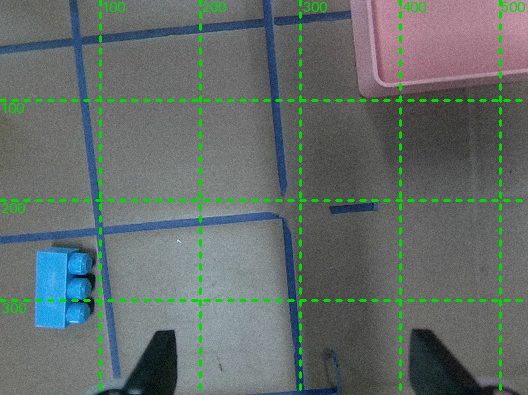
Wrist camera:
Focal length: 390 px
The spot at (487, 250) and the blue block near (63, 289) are 54.0 centimeters apart.
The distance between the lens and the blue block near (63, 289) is 47.7 centimeters.
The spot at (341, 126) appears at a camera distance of 48.6 centimeters.
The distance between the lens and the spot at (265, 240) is 50.1 centimeters.
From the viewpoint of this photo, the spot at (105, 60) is 48.1 centimeters away.
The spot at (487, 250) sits 50.0 centimeters from the camera.
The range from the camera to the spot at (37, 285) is 47.8 centimeters.
